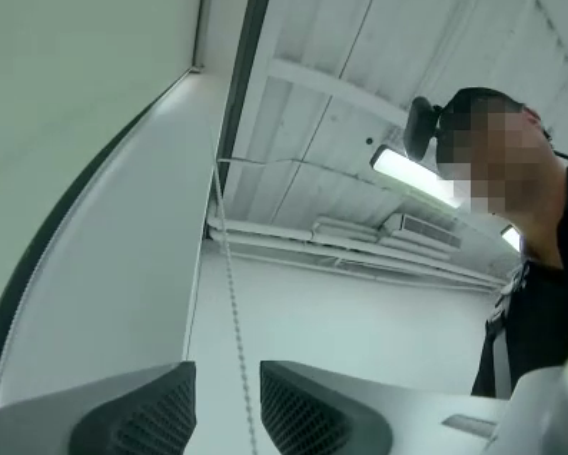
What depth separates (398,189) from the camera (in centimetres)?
208.9

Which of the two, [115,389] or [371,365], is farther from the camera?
[371,365]

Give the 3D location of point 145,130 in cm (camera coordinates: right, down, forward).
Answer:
(-32.3, -25.3, 44.5)

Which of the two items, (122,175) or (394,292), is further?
(394,292)

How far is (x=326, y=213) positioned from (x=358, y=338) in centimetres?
128.0

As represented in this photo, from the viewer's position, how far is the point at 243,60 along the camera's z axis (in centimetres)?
117.4

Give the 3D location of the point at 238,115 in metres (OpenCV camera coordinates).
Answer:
(-0.278, -0.778, 1.409)

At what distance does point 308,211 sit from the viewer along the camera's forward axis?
7.236 ft

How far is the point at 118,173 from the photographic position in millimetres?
325

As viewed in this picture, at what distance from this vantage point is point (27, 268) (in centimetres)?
14.6

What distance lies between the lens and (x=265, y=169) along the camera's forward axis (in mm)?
1813

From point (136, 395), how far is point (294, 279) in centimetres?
218.0

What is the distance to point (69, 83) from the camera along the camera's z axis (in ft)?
0.613

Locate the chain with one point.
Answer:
(236, 325)

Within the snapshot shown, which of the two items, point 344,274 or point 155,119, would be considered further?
point 344,274

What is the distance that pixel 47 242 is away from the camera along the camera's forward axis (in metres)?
0.186

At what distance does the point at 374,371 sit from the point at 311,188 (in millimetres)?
1844

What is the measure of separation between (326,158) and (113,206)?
1.723m
